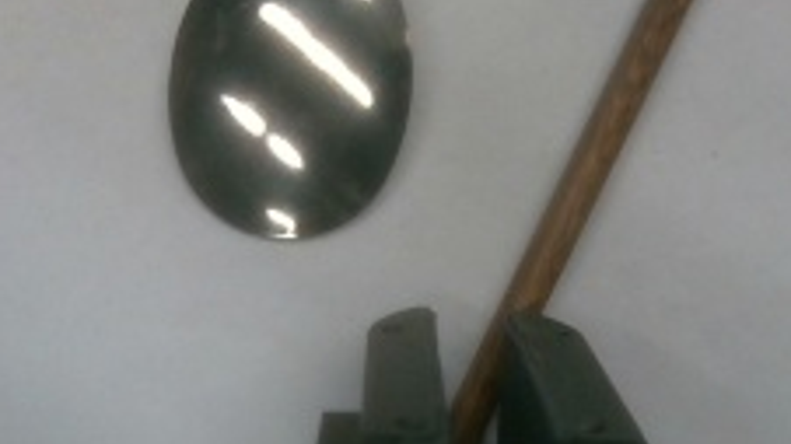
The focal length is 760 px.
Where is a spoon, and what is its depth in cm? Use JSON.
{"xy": [292, 89], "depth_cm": 11.6}
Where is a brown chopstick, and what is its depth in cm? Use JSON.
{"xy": [603, 124], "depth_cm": 11.9}
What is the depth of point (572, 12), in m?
0.125
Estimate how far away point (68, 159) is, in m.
0.118
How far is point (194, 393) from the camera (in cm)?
11.2
